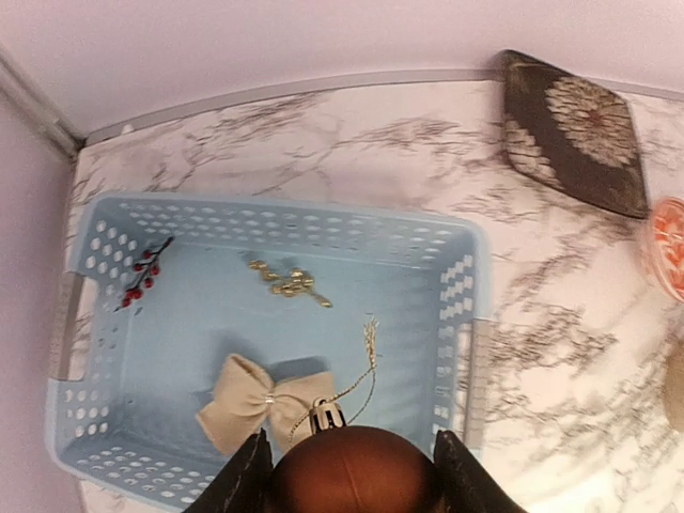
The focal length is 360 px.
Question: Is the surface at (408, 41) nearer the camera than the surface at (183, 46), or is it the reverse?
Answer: the surface at (183, 46)

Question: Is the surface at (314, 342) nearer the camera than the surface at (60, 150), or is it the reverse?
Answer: the surface at (314, 342)

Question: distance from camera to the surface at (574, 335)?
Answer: about 289 mm

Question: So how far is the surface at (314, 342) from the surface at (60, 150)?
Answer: about 403 mm

